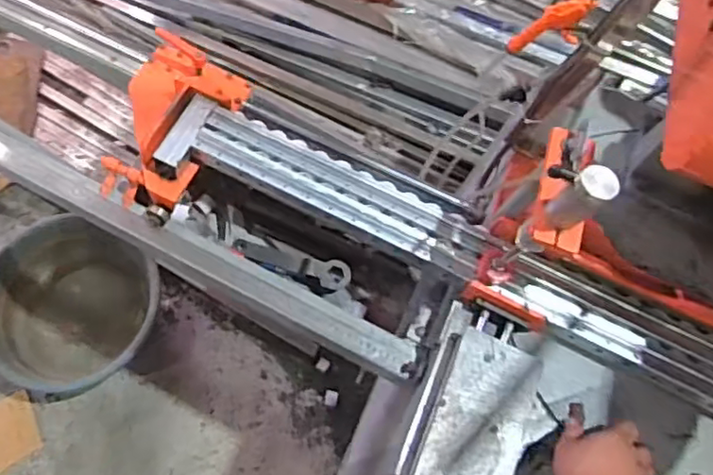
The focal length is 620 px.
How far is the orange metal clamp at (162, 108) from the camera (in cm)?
95.6
